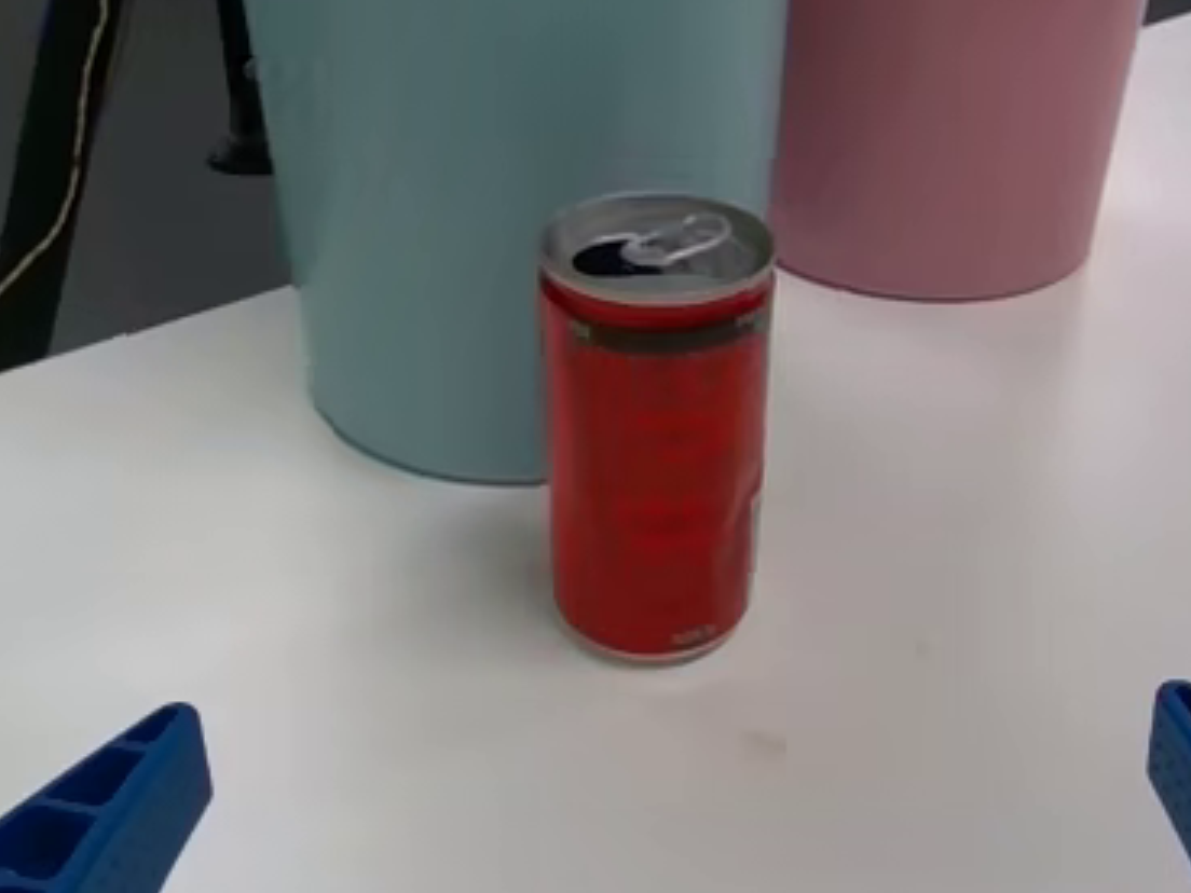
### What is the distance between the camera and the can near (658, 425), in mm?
273 mm

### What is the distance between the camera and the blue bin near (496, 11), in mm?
295 mm

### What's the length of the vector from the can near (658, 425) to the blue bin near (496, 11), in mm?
105 mm

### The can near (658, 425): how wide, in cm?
4.9 cm

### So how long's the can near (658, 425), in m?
0.112 m

